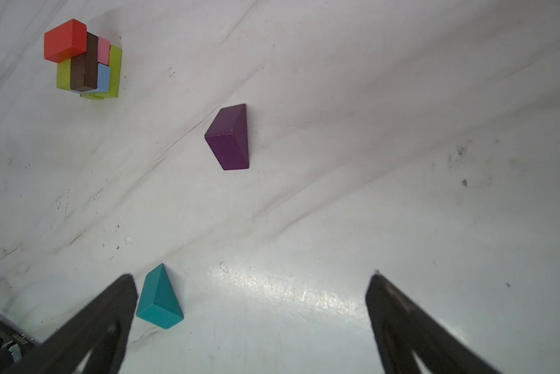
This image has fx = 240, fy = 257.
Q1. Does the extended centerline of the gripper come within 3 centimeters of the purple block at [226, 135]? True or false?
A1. True

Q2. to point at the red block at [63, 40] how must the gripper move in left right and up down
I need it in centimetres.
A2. Left by 20.4 centimeters and up by 7.2 centimeters

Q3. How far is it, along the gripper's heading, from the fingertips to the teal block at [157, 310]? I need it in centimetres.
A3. About 8.4 centimeters

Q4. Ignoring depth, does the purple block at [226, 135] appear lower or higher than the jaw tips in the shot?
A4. Higher

